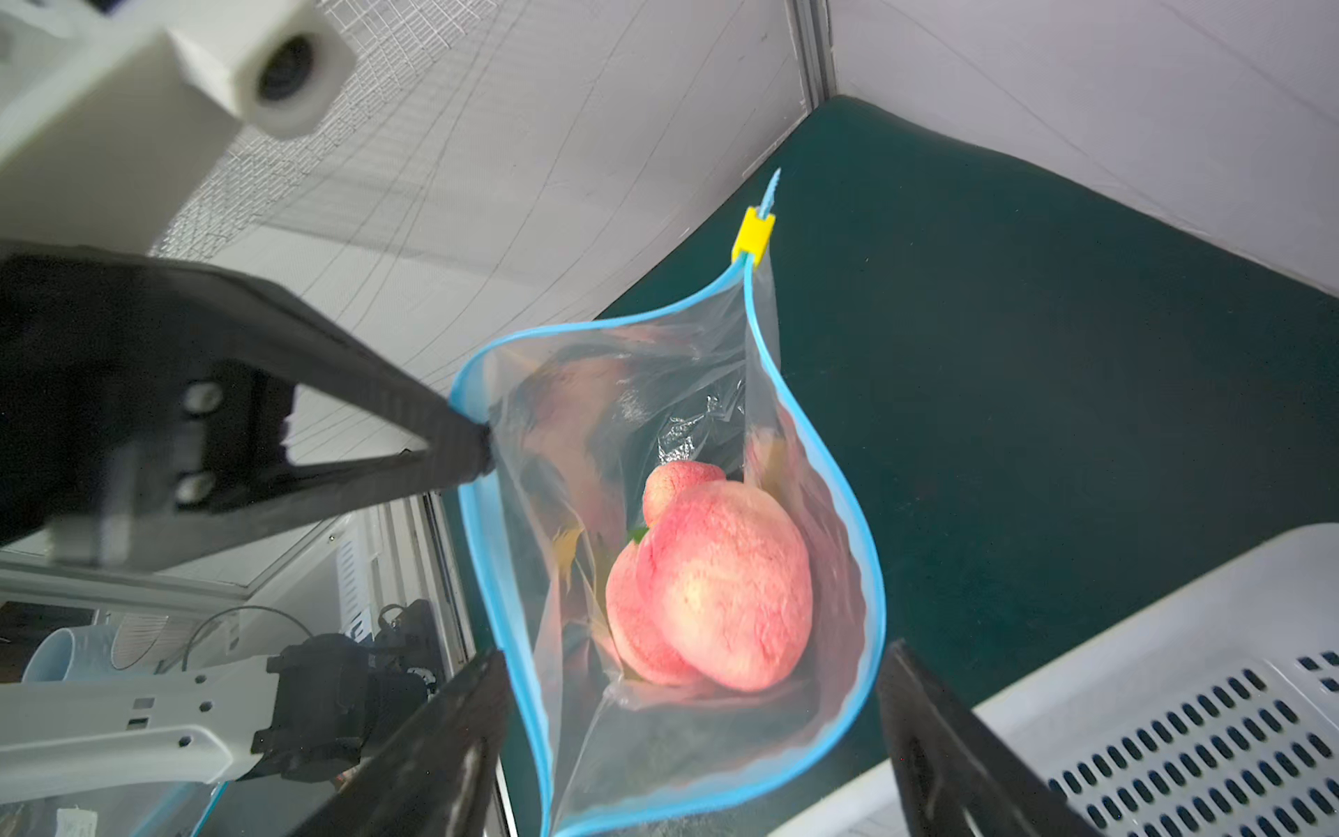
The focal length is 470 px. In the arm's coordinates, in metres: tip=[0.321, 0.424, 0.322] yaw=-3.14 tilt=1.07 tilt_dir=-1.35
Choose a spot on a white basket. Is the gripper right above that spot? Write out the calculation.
White basket: pixel (1178, 730)
Where the gripper would land: (835, 718)
Offset right in the image ≈ 0.192 m
Offset up in the image ≈ -0.005 m
Image right, in the arm's axes = (cos(yaw), sin(yaw)) = (cos(-3.14), sin(-3.14)) = (-1.000, -0.002)
Image up, in the arm's axes = (-sin(yaw), cos(yaw)) = (0.002, -1.000)
Move = offset right · image right + offset up · image up = 0.192 · (-1.000, -0.002) + (-0.005) · (0.002, -1.000) = (-0.192, 0.005) m
New position = tip + move = (0.321, 0.424) + (-0.192, 0.005) = (0.129, 0.429) m
Length of the move = √((-0.192)² + 0.005²) = 0.192 m
Lined up (within 0.02 m)? 0.192 ≥ 0.02, so no
